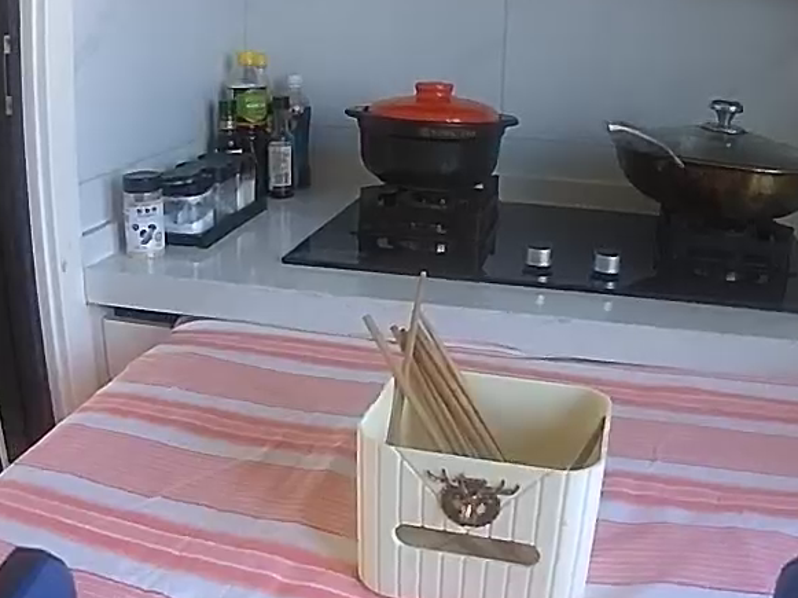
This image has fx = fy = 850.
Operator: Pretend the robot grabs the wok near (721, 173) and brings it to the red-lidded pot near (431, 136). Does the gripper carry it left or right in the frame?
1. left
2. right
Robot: 1
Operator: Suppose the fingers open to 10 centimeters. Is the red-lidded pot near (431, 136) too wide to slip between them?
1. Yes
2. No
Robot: 1
